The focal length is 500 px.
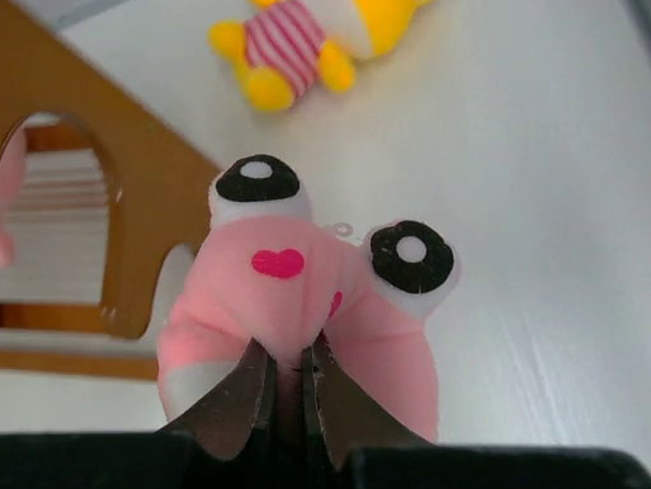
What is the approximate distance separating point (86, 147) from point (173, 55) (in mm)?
228

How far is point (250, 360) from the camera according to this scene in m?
0.11

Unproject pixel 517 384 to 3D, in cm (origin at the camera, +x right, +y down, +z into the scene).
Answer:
(15.0, 11.0, 38.9)

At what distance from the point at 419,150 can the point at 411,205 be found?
5.0 centimetres

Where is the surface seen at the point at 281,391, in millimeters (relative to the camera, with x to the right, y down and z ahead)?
(-9, 29, 96)

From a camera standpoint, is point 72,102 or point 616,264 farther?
point 616,264

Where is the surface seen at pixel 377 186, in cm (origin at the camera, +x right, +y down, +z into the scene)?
(4.6, -5.1, 44.5)

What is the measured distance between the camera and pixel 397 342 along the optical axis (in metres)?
0.15

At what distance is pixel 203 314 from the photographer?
0.472 feet

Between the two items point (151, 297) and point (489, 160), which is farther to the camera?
point (489, 160)

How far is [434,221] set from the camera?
428mm

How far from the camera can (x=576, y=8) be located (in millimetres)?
439

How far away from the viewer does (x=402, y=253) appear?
6.25 inches

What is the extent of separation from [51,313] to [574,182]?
1.318 ft

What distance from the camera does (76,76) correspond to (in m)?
0.26

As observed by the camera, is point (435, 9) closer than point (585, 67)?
No

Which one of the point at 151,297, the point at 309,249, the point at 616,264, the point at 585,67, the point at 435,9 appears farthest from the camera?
the point at 435,9

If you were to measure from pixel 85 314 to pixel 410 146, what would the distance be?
29.6 centimetres

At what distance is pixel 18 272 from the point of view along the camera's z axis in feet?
1.66

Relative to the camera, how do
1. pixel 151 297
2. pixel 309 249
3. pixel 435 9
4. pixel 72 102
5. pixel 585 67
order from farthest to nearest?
pixel 435 9 > pixel 585 67 > pixel 151 297 > pixel 72 102 > pixel 309 249

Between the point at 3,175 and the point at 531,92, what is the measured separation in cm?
40.1

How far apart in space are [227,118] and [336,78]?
0.12 metres

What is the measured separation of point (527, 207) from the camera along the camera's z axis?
414 millimetres
